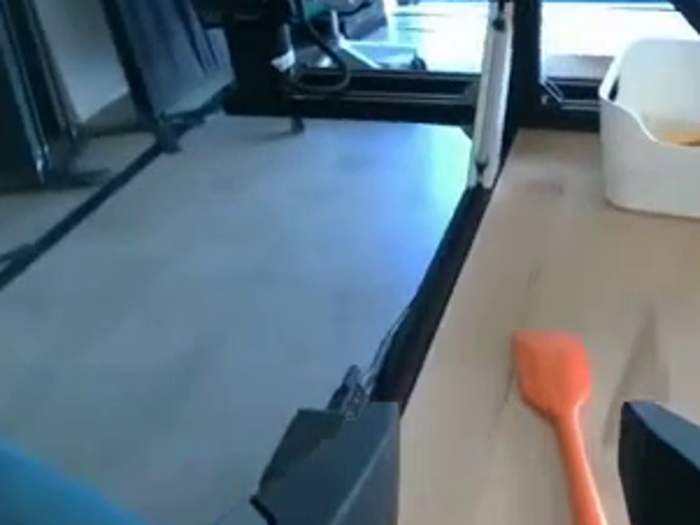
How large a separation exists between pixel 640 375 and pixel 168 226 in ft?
6.681

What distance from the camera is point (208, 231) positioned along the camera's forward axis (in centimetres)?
223.8

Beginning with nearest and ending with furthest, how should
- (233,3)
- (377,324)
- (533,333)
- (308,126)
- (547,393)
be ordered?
(547,393) → (533,333) → (233,3) → (377,324) → (308,126)

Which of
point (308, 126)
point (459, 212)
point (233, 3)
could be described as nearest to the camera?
point (459, 212)

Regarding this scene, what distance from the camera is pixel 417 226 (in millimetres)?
2097

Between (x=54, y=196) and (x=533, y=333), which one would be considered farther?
(x=54, y=196)

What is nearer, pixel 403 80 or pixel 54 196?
pixel 403 80

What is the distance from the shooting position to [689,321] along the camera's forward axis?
416 mm

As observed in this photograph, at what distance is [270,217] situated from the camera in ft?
7.393

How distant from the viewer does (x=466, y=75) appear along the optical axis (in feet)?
2.315

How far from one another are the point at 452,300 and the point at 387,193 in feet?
6.002

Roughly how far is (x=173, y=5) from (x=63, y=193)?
33.29 inches

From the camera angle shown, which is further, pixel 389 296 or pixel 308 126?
pixel 308 126

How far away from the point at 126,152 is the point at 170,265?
2.853ft

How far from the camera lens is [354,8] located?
2.884 meters

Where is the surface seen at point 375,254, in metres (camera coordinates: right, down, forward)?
(0.074, -0.021, 2.001)

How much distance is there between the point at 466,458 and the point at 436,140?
7.420ft

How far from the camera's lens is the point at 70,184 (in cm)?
263.9

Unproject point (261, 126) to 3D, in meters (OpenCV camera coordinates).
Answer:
(-0.312, -0.497, 2.847)

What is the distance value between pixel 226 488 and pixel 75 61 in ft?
6.611

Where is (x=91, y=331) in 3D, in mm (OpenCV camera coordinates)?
(-617, 169, 1904)

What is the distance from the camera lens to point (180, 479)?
57.23 inches

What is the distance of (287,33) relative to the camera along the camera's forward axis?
72.3 cm
